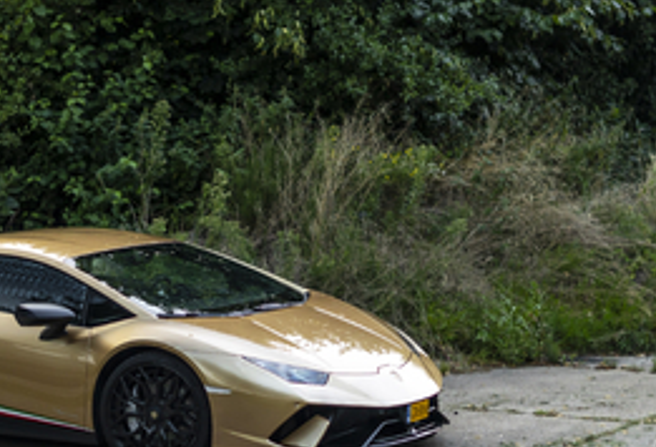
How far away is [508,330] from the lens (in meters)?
12.3

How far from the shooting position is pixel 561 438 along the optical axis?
30.7ft

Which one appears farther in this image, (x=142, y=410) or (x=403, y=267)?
(x=403, y=267)

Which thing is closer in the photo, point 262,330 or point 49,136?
point 262,330

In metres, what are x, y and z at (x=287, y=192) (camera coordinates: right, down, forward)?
(-0.37, -0.29, 13.73)

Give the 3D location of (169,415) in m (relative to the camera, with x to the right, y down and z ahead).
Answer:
(-0.90, 1.10, 8.40)

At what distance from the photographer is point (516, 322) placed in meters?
12.5

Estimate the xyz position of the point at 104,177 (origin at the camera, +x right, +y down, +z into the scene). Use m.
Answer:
(-2.12, -0.45, 14.03)

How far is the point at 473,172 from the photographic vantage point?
48.0 feet

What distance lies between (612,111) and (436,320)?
707 centimetres

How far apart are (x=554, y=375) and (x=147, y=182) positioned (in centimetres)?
439

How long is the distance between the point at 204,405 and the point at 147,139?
6323 millimetres

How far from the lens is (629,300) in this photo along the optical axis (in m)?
13.4

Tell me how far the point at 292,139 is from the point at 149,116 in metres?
1.42

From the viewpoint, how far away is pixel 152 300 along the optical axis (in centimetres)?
890

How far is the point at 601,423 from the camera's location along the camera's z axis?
32.2ft

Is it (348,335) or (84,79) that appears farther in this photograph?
(84,79)

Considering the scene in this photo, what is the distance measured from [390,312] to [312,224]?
48.7 inches

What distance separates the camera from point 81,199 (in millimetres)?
14049

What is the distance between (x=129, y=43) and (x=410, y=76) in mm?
2883

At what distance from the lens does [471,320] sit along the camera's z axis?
40.9 feet
